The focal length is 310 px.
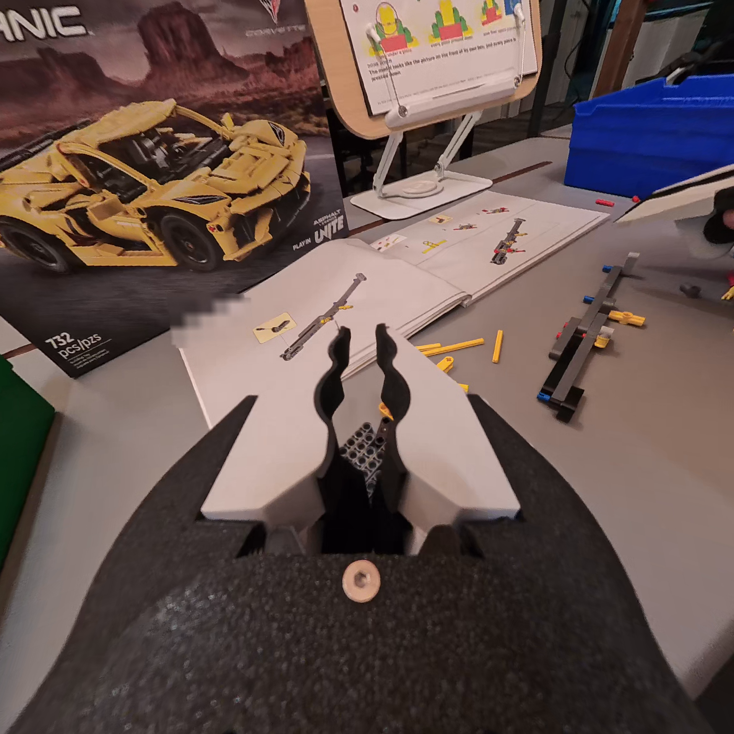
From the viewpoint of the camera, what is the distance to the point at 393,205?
0.531m

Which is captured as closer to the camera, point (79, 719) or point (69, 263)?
point (79, 719)

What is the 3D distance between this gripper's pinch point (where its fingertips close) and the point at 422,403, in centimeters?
6.8

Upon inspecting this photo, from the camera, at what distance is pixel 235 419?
86 mm

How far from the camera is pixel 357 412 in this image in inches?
9.29

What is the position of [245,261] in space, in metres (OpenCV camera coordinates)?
(-0.149, -0.130, 0.378)

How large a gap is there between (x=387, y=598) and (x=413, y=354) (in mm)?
80

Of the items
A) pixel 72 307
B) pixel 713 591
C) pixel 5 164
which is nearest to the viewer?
pixel 713 591

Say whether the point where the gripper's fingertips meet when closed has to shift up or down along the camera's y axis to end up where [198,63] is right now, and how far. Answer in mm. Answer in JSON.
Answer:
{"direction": "up", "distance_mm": 257}

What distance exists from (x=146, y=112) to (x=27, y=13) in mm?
73

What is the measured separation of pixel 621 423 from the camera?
7.89 inches

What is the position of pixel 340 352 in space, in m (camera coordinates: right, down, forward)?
(-0.011, -0.006, 0.125)

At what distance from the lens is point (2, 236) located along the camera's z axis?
0.788 feet

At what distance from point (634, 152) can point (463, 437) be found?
21.53 inches

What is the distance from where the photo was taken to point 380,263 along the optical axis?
14.07 inches

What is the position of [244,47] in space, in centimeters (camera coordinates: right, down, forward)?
(-11.6, -30.4, 29.3)

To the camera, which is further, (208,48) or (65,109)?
(208,48)

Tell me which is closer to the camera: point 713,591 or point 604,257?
point 713,591

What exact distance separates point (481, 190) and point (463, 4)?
0.226 meters

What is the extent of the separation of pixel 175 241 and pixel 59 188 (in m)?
0.087

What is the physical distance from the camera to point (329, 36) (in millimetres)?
352

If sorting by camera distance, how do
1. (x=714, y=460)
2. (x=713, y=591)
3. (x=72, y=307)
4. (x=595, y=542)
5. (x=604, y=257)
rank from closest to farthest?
(x=595, y=542)
(x=713, y=591)
(x=714, y=460)
(x=72, y=307)
(x=604, y=257)

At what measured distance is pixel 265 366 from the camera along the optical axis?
28.5cm

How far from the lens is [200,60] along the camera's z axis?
0.276 m

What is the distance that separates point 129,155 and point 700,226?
1.559ft

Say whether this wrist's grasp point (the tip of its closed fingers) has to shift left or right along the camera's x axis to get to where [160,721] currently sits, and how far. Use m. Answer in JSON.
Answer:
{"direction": "left", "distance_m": 0.025}

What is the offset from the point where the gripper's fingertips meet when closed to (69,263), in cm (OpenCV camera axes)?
(-26.3, -7.7, 11.9)
